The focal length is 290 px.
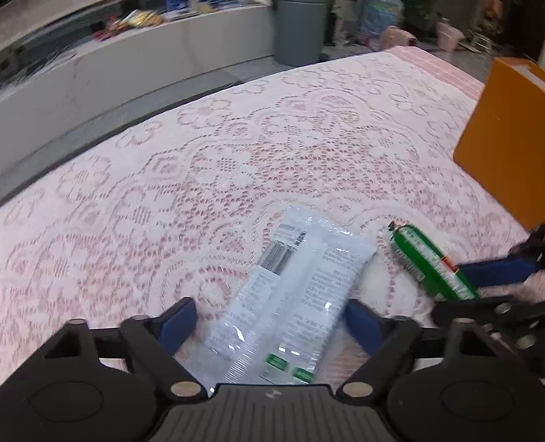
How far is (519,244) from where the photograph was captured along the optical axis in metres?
0.136

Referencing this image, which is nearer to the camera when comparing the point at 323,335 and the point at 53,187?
the point at 323,335

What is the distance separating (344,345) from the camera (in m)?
0.150

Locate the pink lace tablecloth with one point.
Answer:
(232, 161)

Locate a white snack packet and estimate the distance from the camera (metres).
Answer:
(296, 290), 0.167 metres

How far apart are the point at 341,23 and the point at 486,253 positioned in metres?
1.819

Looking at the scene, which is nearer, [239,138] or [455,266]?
[455,266]

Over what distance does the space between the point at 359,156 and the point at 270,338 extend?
0.589 ft

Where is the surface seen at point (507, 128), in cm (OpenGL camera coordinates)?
(19.2, 7.9, -17.4)

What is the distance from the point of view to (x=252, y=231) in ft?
0.658

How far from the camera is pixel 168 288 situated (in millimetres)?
173

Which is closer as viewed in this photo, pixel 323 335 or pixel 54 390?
pixel 54 390

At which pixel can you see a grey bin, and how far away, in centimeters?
[298, 24], 109.5 centimeters

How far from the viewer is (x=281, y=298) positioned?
0.539 ft

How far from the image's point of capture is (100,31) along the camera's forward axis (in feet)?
3.114

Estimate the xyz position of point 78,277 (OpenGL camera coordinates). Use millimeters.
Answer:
(-139, -38, -173)

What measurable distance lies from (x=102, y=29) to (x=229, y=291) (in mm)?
1448

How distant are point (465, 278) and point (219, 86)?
1.206 m

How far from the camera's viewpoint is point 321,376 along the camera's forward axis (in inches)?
5.51

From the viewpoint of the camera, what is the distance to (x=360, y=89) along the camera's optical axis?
0.332 metres
